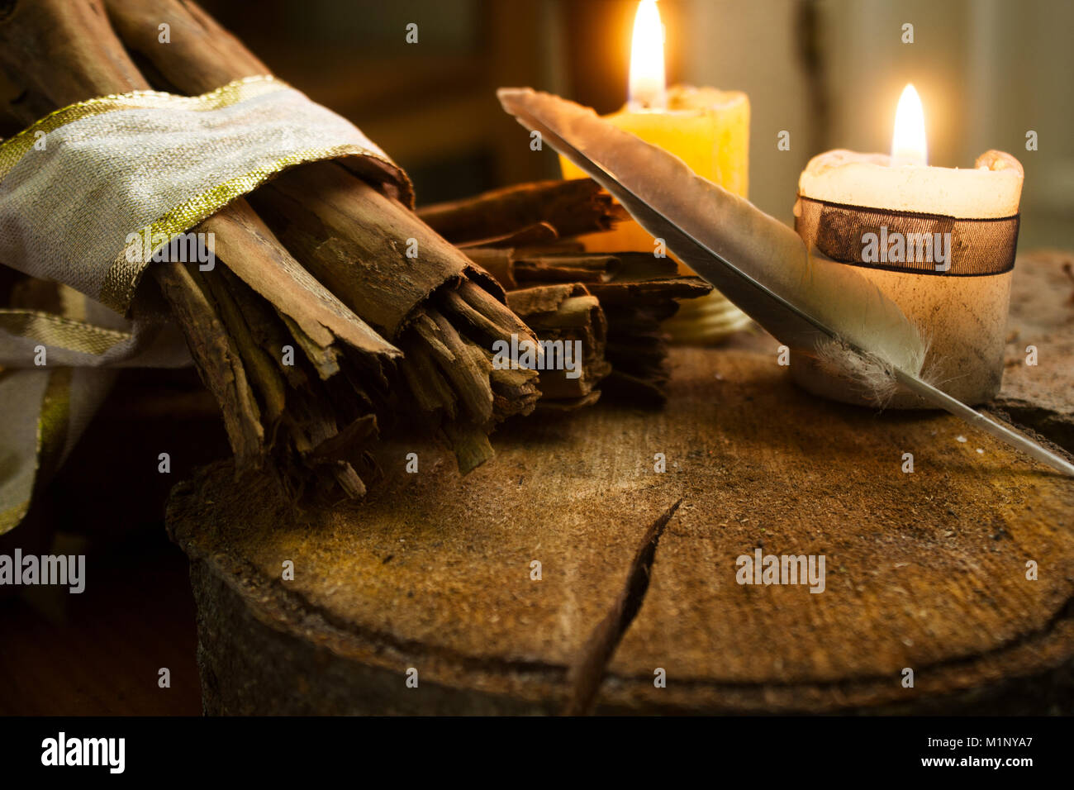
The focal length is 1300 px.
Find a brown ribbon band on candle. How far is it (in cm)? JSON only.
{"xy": [915, 239], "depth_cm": 28.1}
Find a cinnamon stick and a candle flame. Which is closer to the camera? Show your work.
Cinnamon stick: pixel (525, 211), depth ≈ 32.8 cm
Candle flame: pixel (909, 130), depth ≈ 29.7 cm
Comparison: 29.7 < 32.8
Answer: candle flame
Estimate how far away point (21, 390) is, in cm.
30.2
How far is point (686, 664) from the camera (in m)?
0.216
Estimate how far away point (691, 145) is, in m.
0.324
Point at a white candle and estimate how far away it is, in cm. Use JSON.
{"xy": [924, 290], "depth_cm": 28.5}
